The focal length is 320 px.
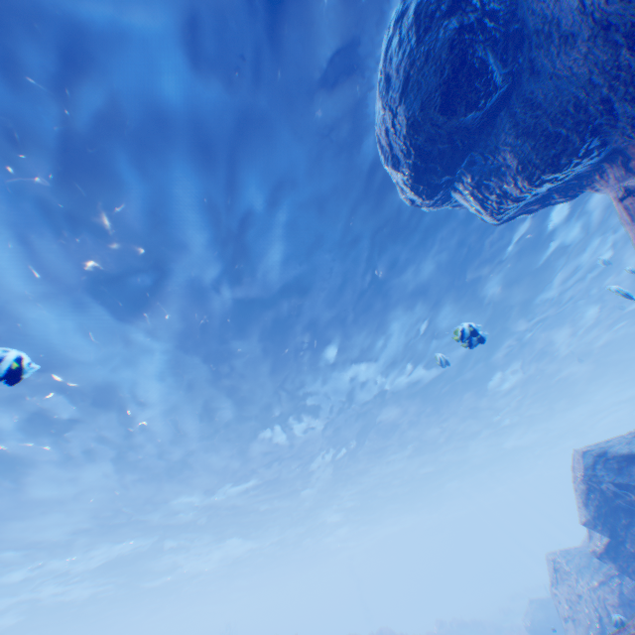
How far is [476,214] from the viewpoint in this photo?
6688 millimetres

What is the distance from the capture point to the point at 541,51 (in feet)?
14.5

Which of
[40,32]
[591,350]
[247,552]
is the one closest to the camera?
[40,32]

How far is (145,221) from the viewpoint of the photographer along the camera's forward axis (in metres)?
8.40

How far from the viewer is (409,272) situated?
12688 millimetres

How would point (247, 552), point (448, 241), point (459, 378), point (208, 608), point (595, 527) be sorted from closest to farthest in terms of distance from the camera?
point (595, 527)
point (448, 241)
point (459, 378)
point (247, 552)
point (208, 608)

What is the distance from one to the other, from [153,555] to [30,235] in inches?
1210

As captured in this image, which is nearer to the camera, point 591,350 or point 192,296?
point 192,296

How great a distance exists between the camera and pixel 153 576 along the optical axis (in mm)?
32156

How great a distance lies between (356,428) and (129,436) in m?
13.5

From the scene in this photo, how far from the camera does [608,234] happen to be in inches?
587

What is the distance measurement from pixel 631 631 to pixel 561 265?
15.2 m

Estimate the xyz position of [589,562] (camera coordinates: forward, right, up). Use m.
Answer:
(10.68, 9.16, -8.23)

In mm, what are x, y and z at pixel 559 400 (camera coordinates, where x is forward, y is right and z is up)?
(31625, 24065, -8252)

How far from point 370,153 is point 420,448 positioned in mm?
27372

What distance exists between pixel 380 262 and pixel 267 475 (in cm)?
1829

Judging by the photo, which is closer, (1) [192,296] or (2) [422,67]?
(2) [422,67]

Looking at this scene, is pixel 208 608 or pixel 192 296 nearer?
pixel 192 296

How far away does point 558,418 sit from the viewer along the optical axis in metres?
36.6

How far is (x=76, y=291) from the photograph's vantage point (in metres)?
9.15

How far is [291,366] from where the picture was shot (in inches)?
578

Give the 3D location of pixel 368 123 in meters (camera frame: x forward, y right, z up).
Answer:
(8.36, 1.35, 5.11)

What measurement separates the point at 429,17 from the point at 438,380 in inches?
744
